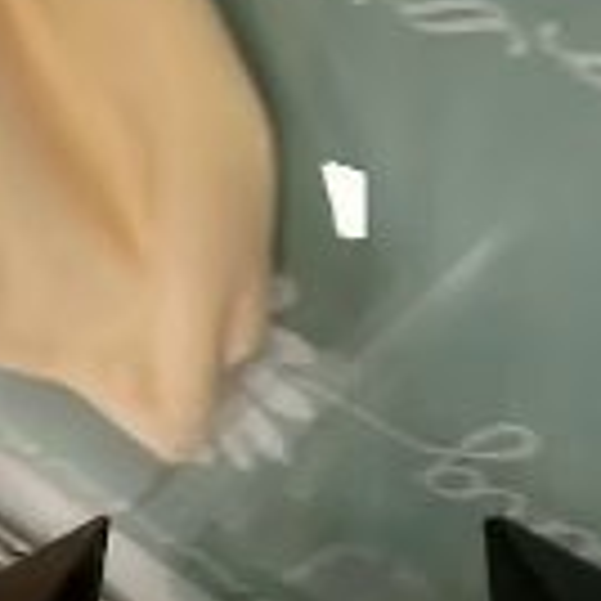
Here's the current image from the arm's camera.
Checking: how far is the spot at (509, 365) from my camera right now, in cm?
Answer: around 24.1 centimetres
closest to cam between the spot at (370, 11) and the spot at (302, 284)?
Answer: the spot at (370, 11)
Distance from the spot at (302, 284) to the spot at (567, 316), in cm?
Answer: around 7.3 centimetres
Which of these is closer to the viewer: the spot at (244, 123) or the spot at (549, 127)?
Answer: the spot at (549, 127)
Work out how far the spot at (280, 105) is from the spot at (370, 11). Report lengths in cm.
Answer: around 3.6 centimetres
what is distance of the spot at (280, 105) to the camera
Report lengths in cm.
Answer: around 24.6 centimetres
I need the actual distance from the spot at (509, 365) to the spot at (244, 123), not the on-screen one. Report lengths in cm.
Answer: around 8.4 centimetres
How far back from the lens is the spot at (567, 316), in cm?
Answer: around 22.5 centimetres
